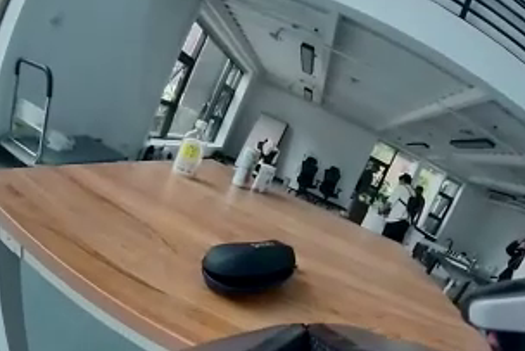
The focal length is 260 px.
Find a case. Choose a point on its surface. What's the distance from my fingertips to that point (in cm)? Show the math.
Where the fingertips would meet: pixel (315, 313), depth ≈ 11.0 cm
Case: pixel (247, 263), depth ≈ 32.2 cm
Forward = object depth - fingertip depth = 32.2 - 11.0 = 21.2 cm
Right of the fingertips ≈ -7.1 cm
Down from the fingertips ≈ 3.6 cm
Total distance = √(forward² + right² + down²) = √(21.2² + (-7.1)² + 3.6²) = 22.6 cm
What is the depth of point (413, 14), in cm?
191.5
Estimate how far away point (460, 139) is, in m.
3.94
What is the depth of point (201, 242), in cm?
39.8
